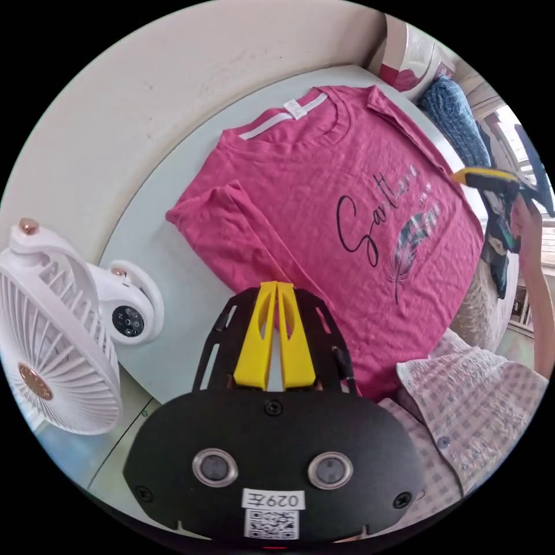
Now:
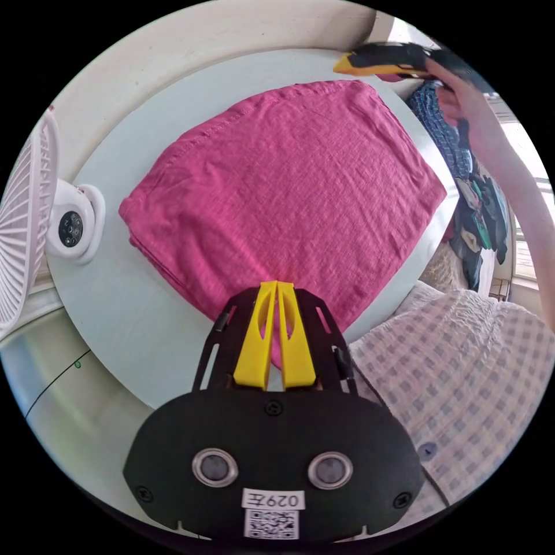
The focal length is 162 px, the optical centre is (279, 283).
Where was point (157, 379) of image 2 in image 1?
hidden
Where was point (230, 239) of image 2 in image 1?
hidden
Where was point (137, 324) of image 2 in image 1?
hidden
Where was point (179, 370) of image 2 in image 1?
hidden
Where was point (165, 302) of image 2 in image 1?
hidden
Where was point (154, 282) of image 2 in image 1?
hidden
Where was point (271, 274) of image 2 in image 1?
hidden
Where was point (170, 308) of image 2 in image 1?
hidden
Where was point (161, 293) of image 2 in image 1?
hidden
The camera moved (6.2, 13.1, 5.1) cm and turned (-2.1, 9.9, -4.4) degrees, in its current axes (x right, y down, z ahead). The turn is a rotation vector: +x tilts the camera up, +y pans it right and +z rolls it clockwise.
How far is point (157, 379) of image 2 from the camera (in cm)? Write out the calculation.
In image 1: hidden, so can't triangulate
Depth ≈ 22.4 cm
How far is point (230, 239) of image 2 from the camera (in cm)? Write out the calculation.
In image 1: hidden, so can't triangulate
Depth ≈ 19.6 cm
